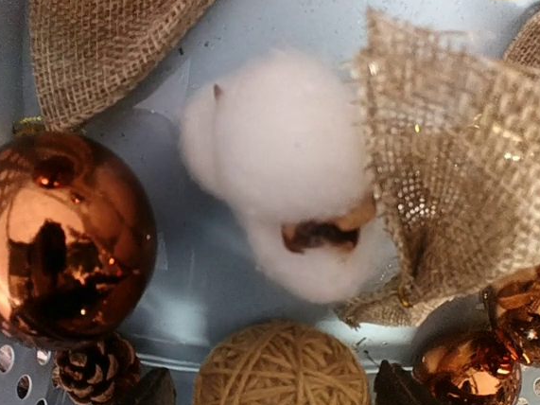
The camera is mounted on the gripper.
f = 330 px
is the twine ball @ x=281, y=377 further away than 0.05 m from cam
Yes
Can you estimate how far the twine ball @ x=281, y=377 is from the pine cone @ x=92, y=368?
0.062 m
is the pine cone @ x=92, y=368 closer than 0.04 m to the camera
No
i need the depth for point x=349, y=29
0.069 m
